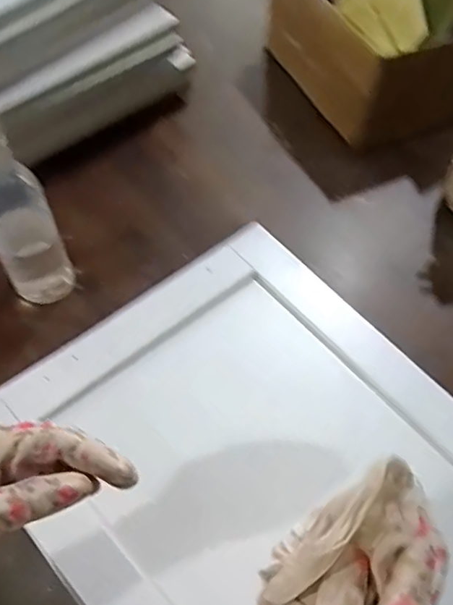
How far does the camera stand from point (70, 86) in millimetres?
668

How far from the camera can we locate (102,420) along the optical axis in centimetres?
47.1

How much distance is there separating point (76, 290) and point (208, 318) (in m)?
0.171

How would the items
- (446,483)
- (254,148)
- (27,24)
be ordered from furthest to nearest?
(254,148) → (27,24) → (446,483)

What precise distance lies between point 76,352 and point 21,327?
12.0 cm

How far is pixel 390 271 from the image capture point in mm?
624

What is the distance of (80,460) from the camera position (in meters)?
0.293

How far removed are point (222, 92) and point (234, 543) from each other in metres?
0.575

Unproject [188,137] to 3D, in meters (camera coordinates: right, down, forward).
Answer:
(-0.045, -0.194, 0.721)

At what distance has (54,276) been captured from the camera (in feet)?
1.938

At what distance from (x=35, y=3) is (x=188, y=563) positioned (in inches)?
22.97

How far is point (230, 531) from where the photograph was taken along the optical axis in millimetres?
406

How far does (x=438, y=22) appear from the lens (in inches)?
29.77

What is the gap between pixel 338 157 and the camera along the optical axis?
75.5cm

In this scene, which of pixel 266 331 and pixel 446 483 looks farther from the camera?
pixel 266 331

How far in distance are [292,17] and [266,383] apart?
50.1 centimetres

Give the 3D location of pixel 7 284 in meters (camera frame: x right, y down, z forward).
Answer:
(-0.231, -0.012, 0.596)

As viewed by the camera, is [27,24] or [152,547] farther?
[27,24]

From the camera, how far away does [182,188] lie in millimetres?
684

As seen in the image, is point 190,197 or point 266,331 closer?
point 266,331

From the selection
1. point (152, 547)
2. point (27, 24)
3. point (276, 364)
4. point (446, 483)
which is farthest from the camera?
point (27, 24)

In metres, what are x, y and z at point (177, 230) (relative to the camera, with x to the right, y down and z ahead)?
(-0.056, -0.076, 0.660)

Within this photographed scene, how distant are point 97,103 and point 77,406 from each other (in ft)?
1.292
